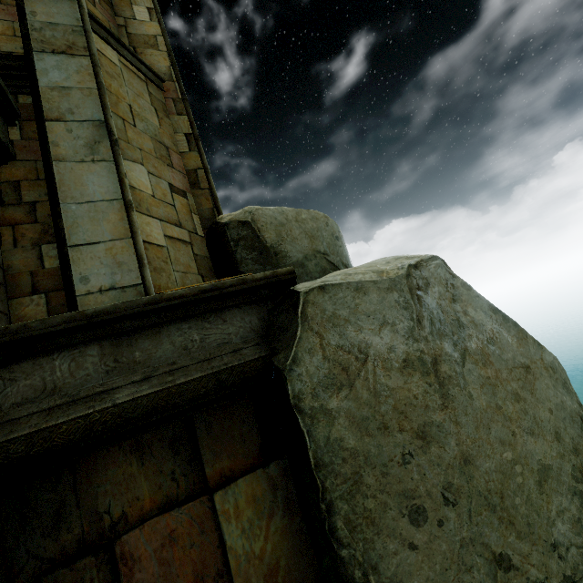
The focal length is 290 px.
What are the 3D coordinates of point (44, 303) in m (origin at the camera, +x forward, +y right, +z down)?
(3.36, -2.85, 0.14)

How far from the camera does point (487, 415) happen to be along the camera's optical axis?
3.04 metres

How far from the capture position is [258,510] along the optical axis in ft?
9.29

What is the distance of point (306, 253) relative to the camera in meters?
4.72

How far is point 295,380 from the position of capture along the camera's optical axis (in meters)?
2.82

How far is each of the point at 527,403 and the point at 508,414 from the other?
36 centimetres

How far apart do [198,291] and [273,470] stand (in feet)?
6.64

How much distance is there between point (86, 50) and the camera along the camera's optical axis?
3.99 m

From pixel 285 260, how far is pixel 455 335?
2.45 meters

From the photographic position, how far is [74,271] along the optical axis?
309 centimetres

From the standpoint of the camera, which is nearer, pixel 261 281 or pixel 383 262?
pixel 261 281

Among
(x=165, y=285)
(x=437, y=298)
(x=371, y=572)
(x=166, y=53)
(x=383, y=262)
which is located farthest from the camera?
(x=166, y=53)

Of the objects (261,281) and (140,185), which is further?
(140,185)

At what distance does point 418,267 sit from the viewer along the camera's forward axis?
3480mm

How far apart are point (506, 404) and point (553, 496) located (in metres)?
0.96

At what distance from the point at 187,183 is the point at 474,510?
19.2 feet

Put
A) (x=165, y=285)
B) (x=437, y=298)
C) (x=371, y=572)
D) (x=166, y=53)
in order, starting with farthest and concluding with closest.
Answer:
(x=166, y=53)
(x=165, y=285)
(x=437, y=298)
(x=371, y=572)

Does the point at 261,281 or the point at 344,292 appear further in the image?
the point at 261,281

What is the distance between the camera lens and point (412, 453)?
8.96 ft

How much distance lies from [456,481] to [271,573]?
1.92m

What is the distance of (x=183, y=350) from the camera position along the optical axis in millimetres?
3107

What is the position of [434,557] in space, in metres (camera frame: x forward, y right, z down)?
(2.52, 1.23, 2.30)

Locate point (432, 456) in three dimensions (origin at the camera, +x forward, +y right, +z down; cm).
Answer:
(274, 132, 156)
